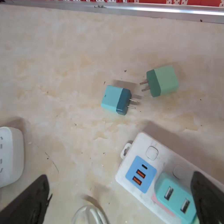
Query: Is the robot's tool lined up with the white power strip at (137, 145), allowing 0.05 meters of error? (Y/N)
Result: N.
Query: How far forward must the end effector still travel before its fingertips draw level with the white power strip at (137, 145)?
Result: Around 10.7 centimeters forward.
